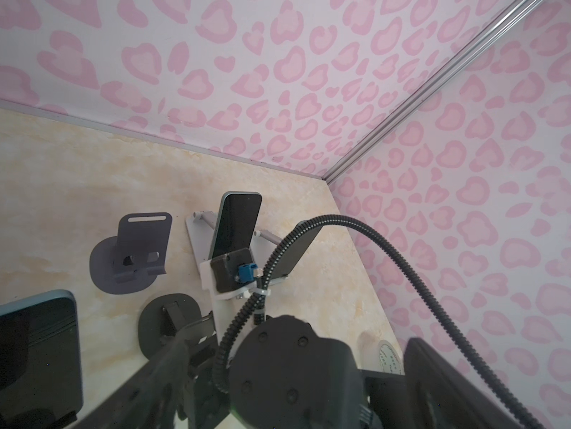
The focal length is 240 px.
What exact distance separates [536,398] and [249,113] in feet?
2.94

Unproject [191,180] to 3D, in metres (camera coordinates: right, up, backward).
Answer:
(-0.193, 0.066, -0.503)

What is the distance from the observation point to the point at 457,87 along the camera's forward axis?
0.62 metres

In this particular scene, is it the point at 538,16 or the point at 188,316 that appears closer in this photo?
the point at 188,316

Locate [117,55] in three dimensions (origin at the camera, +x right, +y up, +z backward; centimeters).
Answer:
(-25.9, 23.1, -38.2)

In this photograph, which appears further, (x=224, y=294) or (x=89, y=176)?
(x=89, y=176)

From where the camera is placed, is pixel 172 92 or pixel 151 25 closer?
pixel 151 25

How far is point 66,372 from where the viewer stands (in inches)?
7.99

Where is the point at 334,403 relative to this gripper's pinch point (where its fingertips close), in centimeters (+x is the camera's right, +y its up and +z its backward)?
(2.0, -3.7, -2.2)

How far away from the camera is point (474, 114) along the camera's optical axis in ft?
1.95

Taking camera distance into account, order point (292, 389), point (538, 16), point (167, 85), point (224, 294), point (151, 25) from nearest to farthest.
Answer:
point (292, 389) → point (224, 294) → point (151, 25) → point (167, 85) → point (538, 16)

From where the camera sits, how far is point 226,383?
0.15 metres

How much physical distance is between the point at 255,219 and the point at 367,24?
42.6cm

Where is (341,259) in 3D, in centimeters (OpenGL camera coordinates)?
(16.6, -12.5, -70.0)

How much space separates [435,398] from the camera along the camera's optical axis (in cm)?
7.5

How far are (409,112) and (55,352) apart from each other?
840 millimetres

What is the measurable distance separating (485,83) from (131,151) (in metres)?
0.82

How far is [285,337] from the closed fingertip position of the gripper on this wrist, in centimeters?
5.7

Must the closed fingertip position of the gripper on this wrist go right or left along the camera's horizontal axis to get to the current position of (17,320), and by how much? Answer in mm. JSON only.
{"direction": "left", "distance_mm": 172}

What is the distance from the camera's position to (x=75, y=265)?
0.32 metres

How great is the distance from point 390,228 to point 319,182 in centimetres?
27.9

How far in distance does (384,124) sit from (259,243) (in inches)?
21.30

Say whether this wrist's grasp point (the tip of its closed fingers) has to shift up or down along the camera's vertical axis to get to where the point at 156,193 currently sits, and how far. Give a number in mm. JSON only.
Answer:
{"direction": "up", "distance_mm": 85}

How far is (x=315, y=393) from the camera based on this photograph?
0.12 m

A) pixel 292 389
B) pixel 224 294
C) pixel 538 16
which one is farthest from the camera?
pixel 538 16

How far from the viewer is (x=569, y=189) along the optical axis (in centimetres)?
47.8

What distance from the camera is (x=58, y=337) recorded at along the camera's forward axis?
0.599 ft
